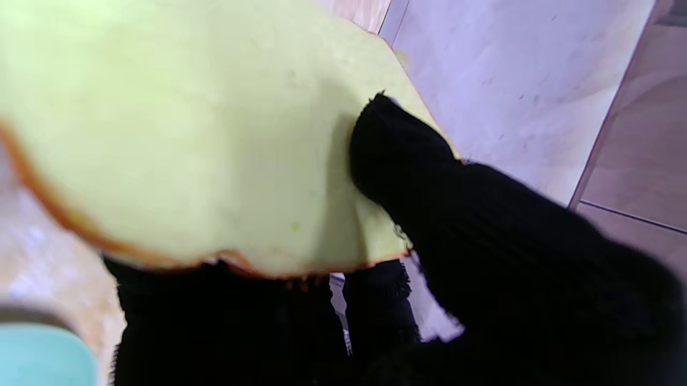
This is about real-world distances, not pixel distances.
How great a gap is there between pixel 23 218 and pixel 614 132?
0.56 metres

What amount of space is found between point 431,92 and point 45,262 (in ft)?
1.54

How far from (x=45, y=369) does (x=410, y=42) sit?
54.0cm

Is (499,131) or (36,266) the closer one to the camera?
(36,266)

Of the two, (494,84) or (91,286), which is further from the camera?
(494,84)

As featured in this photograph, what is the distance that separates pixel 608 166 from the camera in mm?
364

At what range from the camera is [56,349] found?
0.545 ft

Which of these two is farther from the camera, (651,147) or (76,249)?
(651,147)

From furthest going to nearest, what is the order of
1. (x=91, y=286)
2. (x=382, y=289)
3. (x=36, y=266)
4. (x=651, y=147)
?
(x=651, y=147) > (x=91, y=286) > (x=36, y=266) > (x=382, y=289)

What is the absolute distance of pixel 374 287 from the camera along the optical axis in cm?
11.7

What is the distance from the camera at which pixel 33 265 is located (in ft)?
0.51

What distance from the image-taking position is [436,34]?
452 mm

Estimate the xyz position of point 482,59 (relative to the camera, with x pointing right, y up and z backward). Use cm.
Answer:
(22.4, 19.4, -42.8)

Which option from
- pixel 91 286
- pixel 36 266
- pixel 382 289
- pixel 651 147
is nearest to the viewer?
pixel 382 289

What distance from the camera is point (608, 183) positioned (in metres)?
0.36

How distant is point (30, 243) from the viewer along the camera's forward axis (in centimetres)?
14.8

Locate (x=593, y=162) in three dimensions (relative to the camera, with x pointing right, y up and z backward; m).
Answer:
(0.336, 0.037, -0.370)

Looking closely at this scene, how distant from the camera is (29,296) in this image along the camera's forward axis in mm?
158

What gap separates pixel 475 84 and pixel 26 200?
19.32 inches

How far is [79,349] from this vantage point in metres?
0.18

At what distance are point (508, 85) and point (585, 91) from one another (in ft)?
0.30

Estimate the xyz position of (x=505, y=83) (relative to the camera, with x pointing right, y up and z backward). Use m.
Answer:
(0.250, 0.154, -0.415)

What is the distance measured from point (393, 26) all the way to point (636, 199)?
39.9 centimetres
